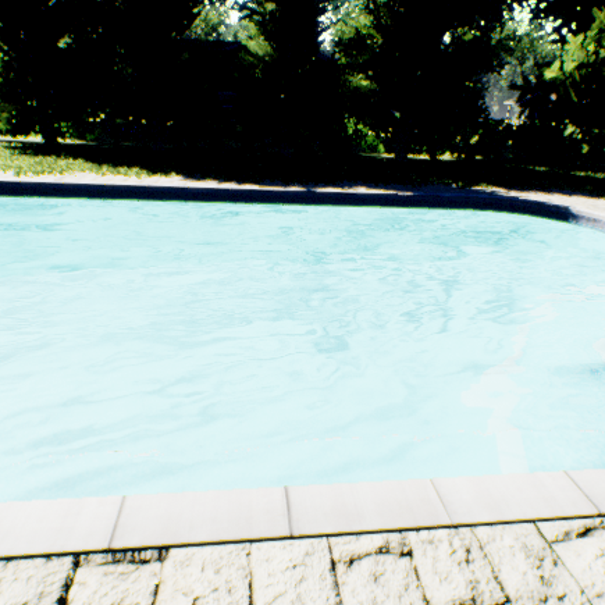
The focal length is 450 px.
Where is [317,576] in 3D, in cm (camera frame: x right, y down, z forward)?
(7, 124, 201)

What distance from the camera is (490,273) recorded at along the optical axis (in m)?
12.5

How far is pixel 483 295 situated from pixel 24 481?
999 cm

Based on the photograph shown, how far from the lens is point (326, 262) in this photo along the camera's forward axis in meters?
12.3

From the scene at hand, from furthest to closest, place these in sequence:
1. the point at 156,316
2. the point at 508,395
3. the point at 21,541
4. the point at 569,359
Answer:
the point at 156,316, the point at 569,359, the point at 508,395, the point at 21,541

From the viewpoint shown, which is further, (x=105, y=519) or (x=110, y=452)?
(x=110, y=452)

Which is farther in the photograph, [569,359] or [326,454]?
[569,359]

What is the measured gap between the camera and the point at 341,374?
783 cm

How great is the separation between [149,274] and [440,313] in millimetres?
7482

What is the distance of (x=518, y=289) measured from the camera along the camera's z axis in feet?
37.4

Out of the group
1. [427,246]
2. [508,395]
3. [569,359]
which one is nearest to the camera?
[508,395]

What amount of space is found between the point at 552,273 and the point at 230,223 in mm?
8650

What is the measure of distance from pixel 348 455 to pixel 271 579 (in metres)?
4.18

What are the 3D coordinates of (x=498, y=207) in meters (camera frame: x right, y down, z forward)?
(5.36, -2.59, 12.15)

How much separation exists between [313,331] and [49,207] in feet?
23.7

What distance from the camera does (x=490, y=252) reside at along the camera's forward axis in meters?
12.6

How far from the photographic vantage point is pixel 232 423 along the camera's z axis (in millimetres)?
6632

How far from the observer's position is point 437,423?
662cm

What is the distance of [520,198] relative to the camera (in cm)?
1242

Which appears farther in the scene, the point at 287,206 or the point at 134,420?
the point at 287,206

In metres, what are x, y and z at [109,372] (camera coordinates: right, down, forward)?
(-3.44, 1.23, 7.93)

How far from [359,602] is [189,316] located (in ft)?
28.3

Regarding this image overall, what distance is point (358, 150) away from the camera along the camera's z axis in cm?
2506
